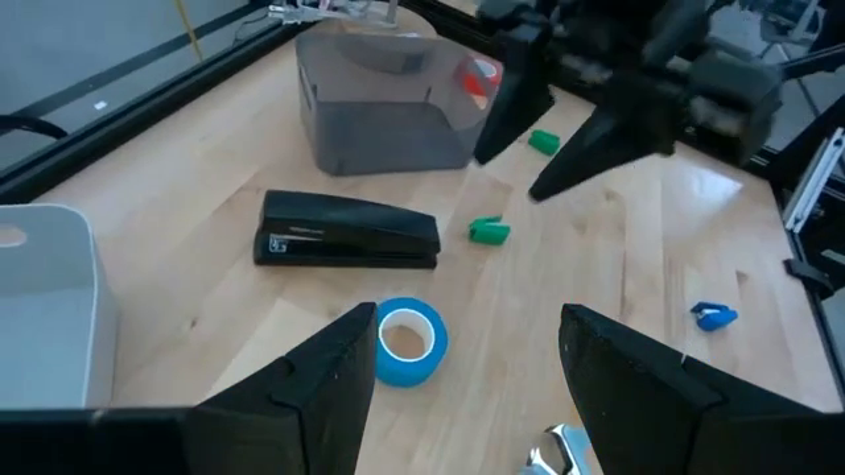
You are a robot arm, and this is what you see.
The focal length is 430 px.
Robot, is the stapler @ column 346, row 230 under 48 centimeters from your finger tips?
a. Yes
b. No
a. Yes
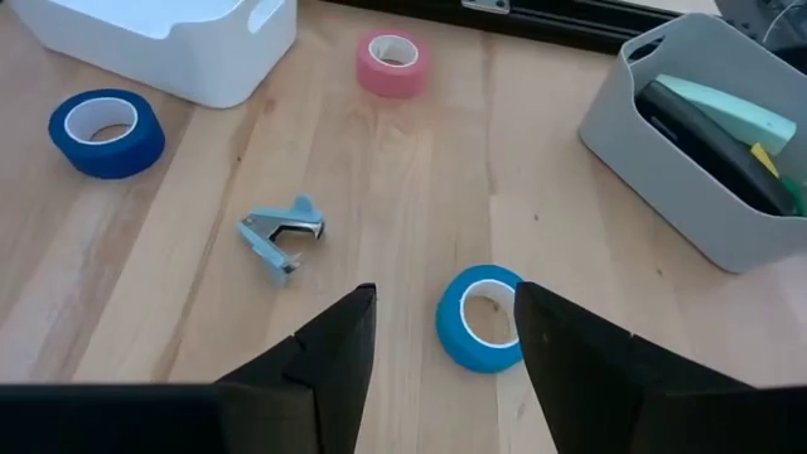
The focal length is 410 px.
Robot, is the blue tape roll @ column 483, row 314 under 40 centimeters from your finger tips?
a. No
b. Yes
b. Yes
